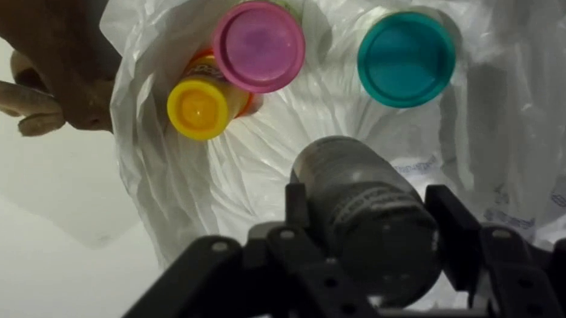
The surface at x=378, y=221 appears at a camera distance of 5.4 inches.
In the depth comparison of the surface at x=424, y=8 and the surface at x=401, y=139, the closer one is the surface at x=424, y=8.
Along the optical axis, the surface at x=519, y=135 is offset behind the surface at x=428, y=283 by 4.6 inches.
Depth-wise, the surface at x=540, y=201 exceeds the surface at x=435, y=233 by 5.2 inches.
The vector from the surface at x=424, y=8 to the surface at x=428, y=283 has a length of 6.8 inches.
The distance of the surface at x=378, y=221 from the surface at x=401, y=139 is about 7.1 inches.
